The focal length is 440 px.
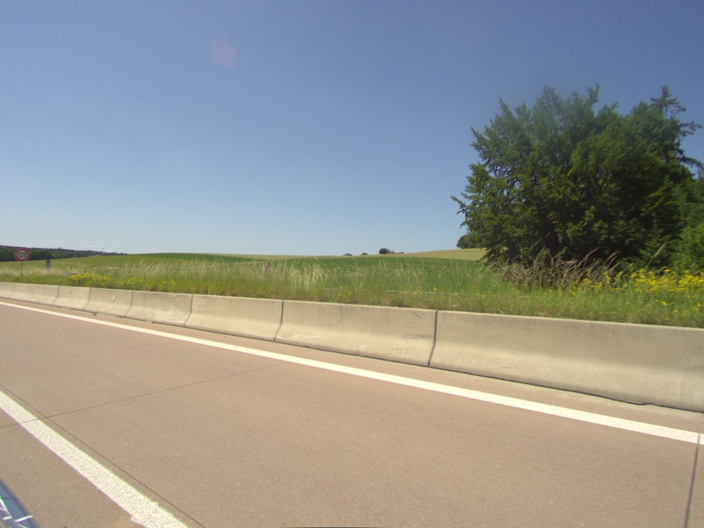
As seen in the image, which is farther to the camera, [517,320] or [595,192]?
[595,192]

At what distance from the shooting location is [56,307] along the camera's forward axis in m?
17.2

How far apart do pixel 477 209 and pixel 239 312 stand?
34.0 m

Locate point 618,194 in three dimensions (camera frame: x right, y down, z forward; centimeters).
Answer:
(2192, -556, 3698)

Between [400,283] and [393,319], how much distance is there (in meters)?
2.24

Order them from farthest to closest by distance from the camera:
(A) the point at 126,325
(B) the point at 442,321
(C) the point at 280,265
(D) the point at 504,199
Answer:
(D) the point at 504,199 > (A) the point at 126,325 > (C) the point at 280,265 > (B) the point at 442,321

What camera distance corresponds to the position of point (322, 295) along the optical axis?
9.14 meters

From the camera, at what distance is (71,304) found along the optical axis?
16.4m

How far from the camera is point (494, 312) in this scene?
21.1ft

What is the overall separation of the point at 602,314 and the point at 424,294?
293cm

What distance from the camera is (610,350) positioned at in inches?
206

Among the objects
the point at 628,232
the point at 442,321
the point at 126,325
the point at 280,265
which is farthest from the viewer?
the point at 628,232

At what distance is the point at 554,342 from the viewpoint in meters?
5.60

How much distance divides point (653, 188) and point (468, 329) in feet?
122

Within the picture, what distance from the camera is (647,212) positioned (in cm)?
3405

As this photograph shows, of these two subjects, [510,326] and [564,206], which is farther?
[564,206]

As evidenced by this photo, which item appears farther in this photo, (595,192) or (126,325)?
(595,192)

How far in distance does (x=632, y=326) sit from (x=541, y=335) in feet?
3.24

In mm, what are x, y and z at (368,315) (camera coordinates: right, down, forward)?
(277, 854, 7490)

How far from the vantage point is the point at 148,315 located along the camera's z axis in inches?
483

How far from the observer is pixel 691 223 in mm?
35724

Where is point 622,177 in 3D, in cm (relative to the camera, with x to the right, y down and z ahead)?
(2272, -705, 3771)

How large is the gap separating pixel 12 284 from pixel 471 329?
26157 millimetres
